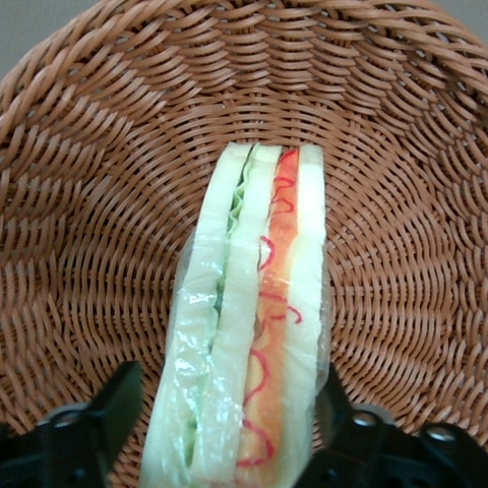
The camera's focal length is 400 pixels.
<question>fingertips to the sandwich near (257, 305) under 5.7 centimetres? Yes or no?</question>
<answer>yes</answer>
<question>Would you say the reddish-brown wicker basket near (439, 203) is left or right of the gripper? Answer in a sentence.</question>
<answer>To line up with the reddish-brown wicker basket near (439, 203), the gripper must shift right.</answer>
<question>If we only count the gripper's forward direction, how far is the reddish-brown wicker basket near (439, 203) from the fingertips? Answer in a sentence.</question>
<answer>Along the tool axis, the reddish-brown wicker basket near (439, 203) sits beyond the tool tip by 6.0 centimetres.</answer>
